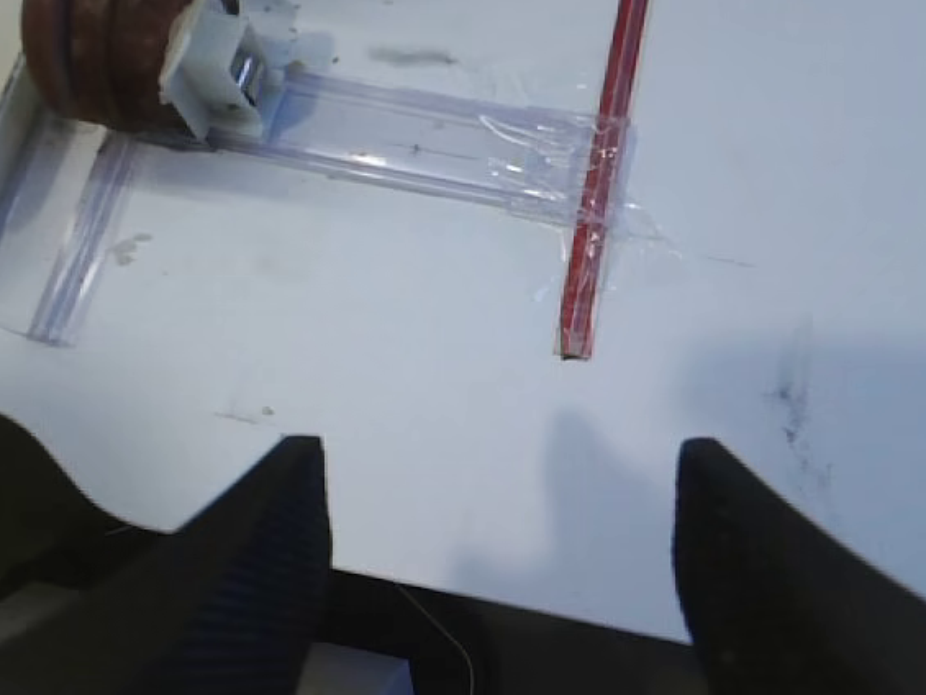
State the distance between the gripper fingertips and the red strip near 605,153.
181 mm.

